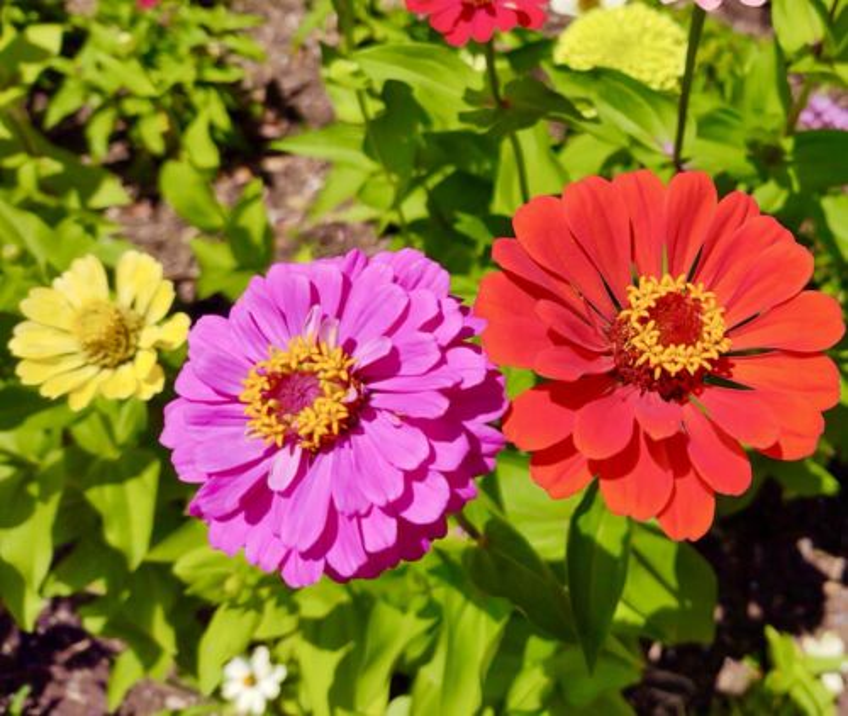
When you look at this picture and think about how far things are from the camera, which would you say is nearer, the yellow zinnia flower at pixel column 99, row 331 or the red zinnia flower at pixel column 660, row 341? red zinnia flower
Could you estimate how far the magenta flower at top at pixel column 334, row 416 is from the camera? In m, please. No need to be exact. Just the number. 0.26
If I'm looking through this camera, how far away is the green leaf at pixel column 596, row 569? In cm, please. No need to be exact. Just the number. 30
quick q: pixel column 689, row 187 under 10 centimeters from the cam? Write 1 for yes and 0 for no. 0
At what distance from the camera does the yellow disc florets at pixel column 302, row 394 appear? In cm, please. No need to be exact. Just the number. 26
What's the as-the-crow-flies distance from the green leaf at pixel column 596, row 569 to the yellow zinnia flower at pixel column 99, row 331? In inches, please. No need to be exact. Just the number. 6
